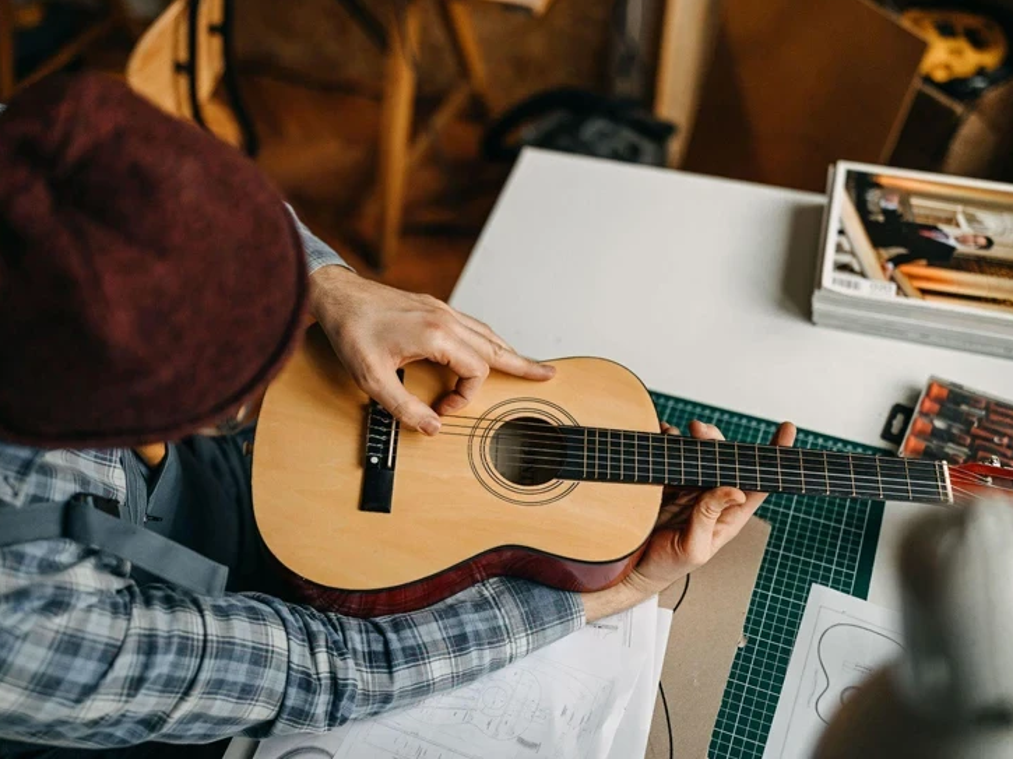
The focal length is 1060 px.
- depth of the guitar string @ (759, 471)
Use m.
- About 0.927 metres from the camera.
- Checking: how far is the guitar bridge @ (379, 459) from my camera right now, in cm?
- 95.5 centimetres, roughly.
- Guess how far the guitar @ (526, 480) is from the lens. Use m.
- I'd say 0.963 metres.
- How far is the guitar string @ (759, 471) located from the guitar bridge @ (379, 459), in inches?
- Roughly 13.2 inches in a straight line.
